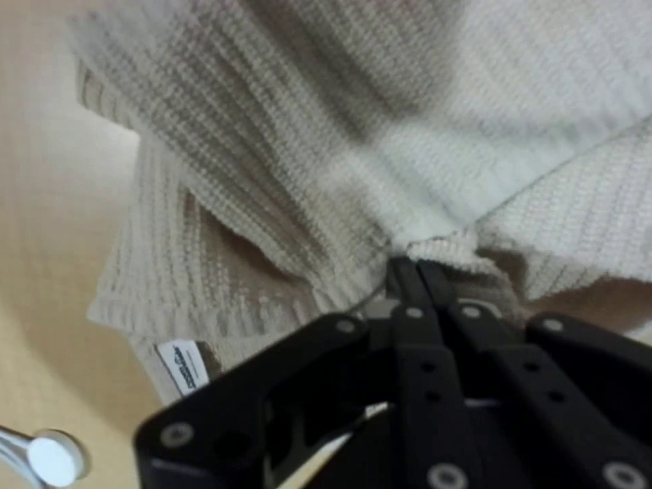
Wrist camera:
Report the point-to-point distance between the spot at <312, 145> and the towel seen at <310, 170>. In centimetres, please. 0.8
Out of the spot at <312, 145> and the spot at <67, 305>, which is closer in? spot at <312, 145>
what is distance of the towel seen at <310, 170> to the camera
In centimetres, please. 15.7
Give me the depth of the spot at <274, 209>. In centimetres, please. 15.8
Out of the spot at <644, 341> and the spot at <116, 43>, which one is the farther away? spot at <644, 341>
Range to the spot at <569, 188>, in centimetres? 15.7
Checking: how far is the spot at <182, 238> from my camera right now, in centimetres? 15.6
